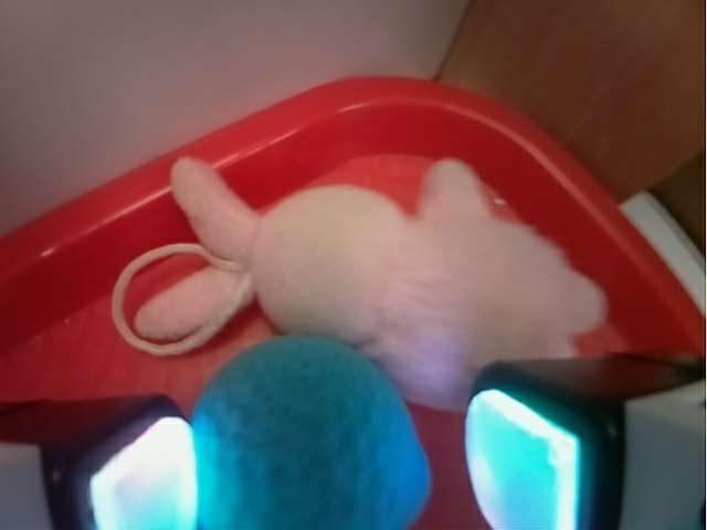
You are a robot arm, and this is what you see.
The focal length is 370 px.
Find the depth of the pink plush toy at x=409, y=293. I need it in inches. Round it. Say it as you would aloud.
Three inches.
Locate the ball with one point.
x=309, y=436
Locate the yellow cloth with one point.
No yellow cloth visible.
